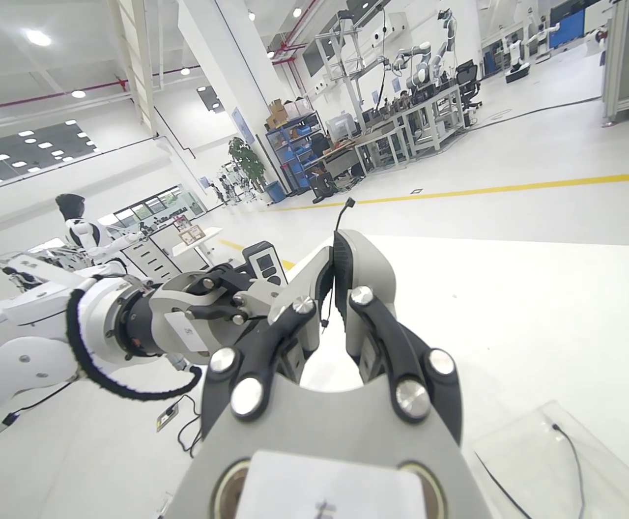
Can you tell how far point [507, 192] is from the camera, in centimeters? 188.8 cm
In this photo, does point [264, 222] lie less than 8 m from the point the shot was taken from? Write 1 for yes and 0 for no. 1
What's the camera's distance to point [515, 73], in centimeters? 480.7 cm
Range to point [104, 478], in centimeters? 114.0 cm
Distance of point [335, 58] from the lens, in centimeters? 400.8 cm
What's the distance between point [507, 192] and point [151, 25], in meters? 7.055 m
